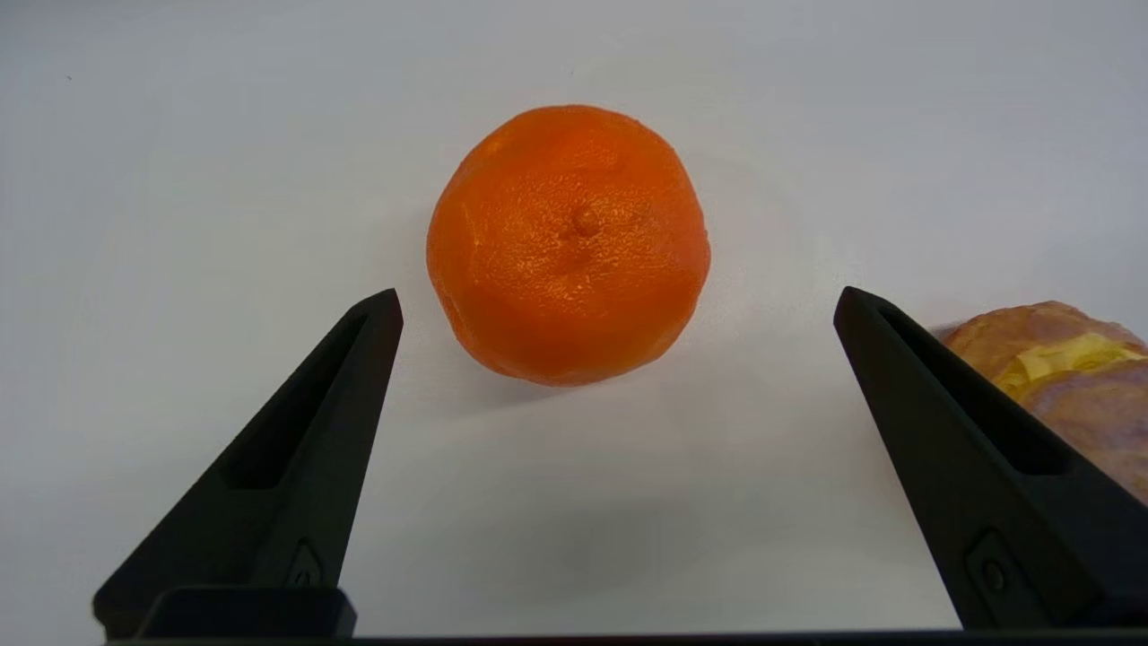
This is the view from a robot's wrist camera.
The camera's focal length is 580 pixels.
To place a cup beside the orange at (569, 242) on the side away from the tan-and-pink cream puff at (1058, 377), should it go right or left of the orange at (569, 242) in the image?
left
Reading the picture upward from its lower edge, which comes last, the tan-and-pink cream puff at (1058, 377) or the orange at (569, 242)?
the orange
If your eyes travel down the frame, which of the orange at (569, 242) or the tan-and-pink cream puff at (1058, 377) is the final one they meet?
the tan-and-pink cream puff
